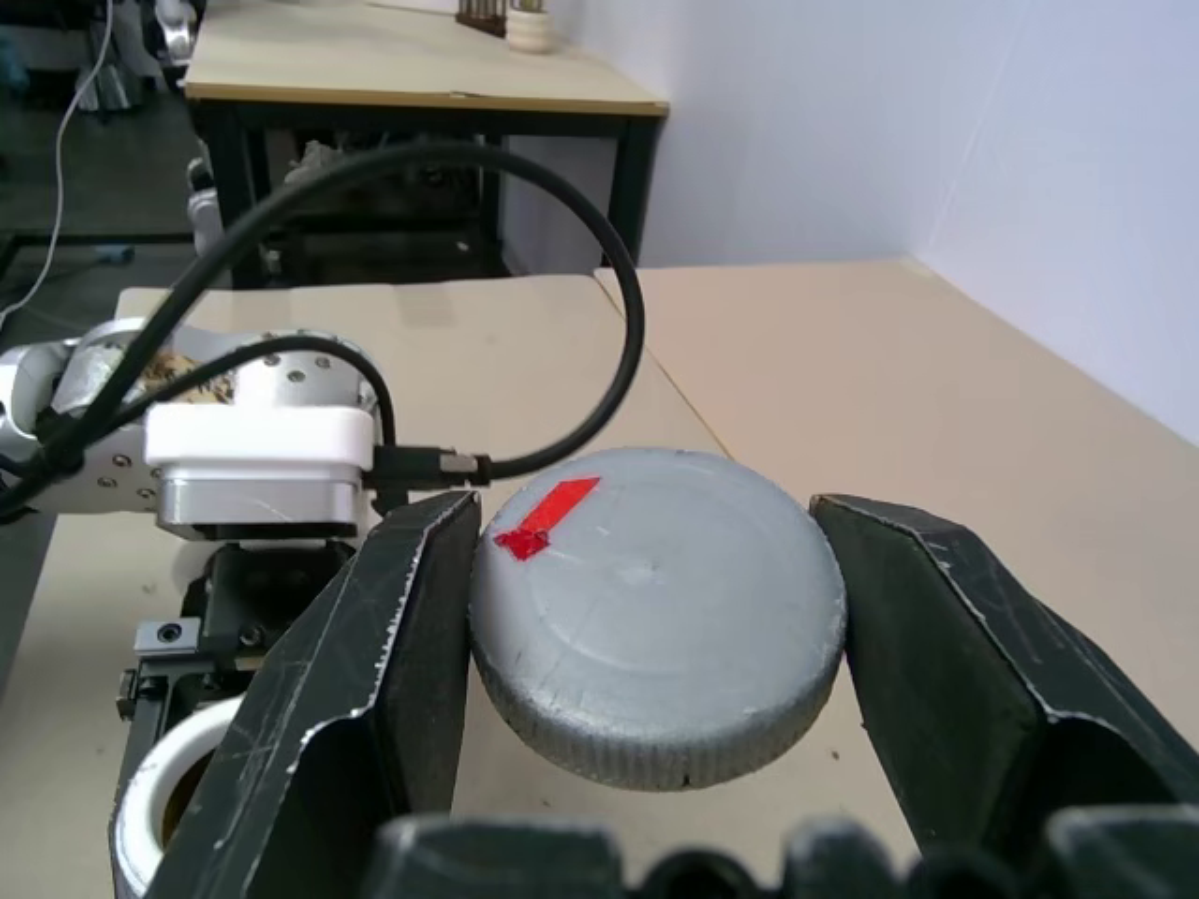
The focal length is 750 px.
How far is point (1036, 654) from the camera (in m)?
0.062
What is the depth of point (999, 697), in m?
0.062
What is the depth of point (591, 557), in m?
0.088
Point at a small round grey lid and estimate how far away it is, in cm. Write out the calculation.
Pixel: (660, 594)
Edges: (471, 619), (845, 619)
Apparent size = 845 - 471 = 374 px
Physical size ~ 4.3 cm
Depth = focal length * physical size / apparent size = 750 * 4.3 / 374 = 8.6 cm
